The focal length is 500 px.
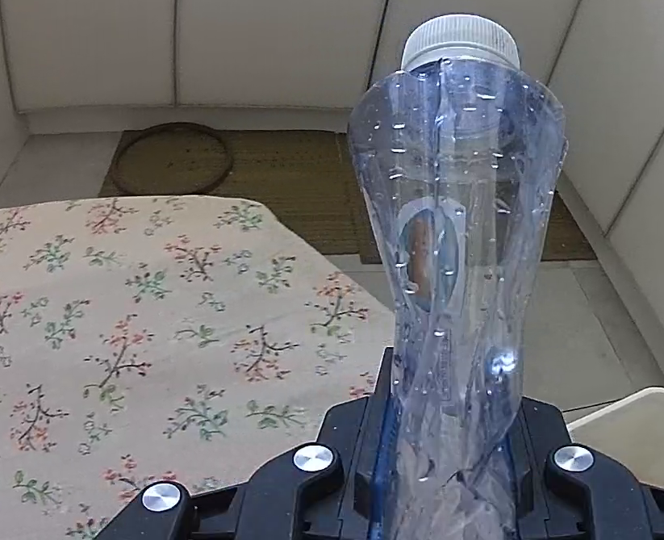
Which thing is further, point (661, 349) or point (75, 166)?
point (75, 166)

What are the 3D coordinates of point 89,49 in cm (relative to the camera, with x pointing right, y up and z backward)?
(-50.8, 41.6, -84.3)

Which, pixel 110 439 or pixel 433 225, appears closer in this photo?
pixel 433 225

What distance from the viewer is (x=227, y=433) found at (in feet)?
1.143

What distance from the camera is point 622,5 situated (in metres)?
0.705

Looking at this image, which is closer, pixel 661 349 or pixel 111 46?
pixel 661 349

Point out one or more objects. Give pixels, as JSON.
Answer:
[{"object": "crumpled clear bottle", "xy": [456, 232]}]

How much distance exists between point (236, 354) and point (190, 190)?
59.4 centimetres

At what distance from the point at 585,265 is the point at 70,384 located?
89.6cm

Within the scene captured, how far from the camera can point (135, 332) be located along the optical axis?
390mm

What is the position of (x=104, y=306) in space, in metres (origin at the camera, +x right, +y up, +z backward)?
(-0.199, -0.032, -0.399)

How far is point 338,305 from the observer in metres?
0.454

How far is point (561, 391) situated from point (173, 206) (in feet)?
1.984

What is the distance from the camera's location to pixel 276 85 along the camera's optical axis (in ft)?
3.147

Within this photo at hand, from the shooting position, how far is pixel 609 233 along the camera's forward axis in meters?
0.806

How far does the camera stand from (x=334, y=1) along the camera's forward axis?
83.3cm

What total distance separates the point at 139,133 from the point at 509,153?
1.075 metres

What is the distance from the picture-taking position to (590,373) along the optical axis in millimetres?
718
